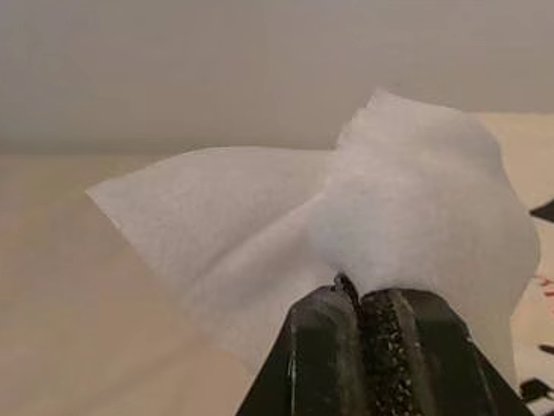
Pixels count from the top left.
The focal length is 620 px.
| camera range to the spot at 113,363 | 61 centimetres |
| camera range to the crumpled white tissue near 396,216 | 10 centimetres |
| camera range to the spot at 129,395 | 57 centimetres |
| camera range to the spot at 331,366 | 7 centimetres |
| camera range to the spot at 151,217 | 13 centimetres |
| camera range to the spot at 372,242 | 10 centimetres |
